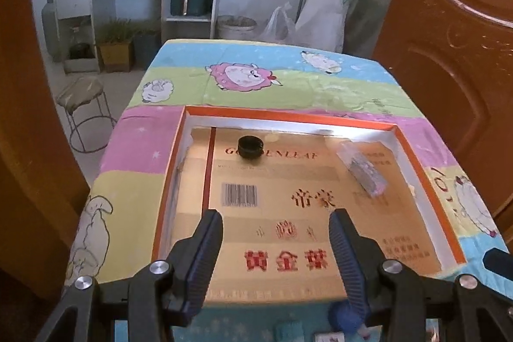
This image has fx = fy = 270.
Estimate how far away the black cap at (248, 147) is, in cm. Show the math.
Actual span ≈ 3.2 cm
Endpoints: (237, 145), (264, 151)
Span in the image = √((264 − 237)² + (151 − 145)²) = 28 px
Distance = focal length × actual span / span in the image = 270 × 3.2 / 28 = 30.9 cm
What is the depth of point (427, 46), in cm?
75.3
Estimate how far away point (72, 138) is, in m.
1.091
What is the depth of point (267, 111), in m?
0.335
